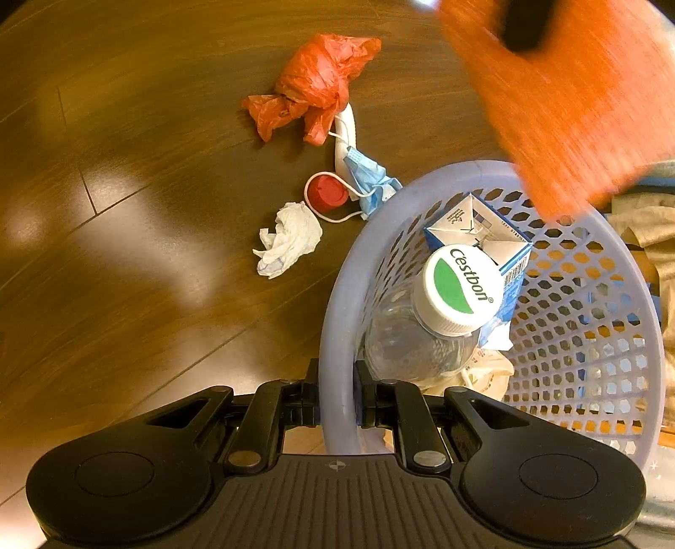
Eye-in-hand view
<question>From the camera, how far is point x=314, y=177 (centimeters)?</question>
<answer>27.2 cm or so.</answer>
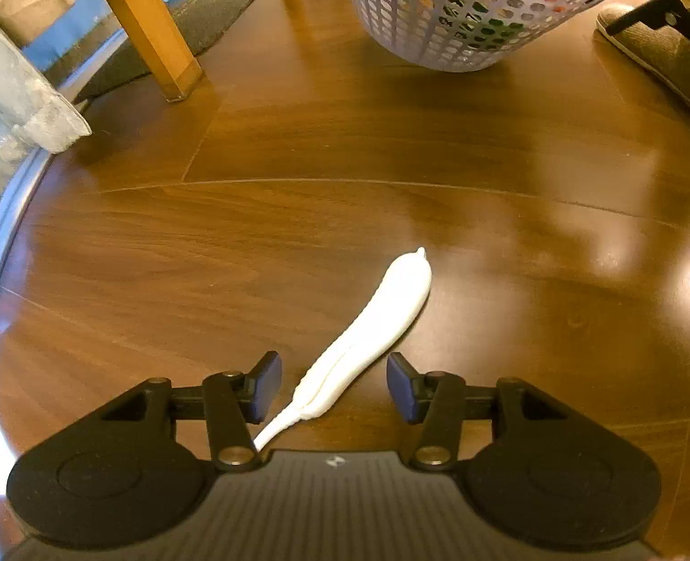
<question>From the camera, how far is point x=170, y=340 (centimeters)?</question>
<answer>21.1 cm or so.</answer>
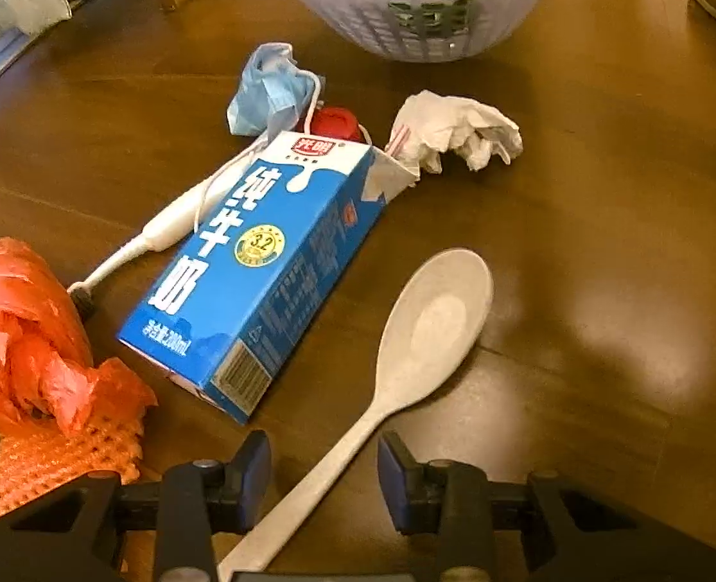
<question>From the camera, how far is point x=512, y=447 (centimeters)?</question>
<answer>16.3 cm or so.</answer>
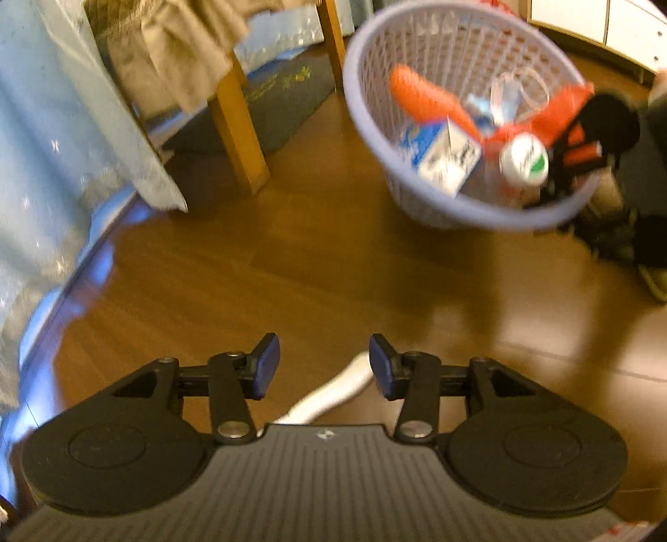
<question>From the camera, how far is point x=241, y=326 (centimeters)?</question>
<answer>36.4 cm or so.</answer>
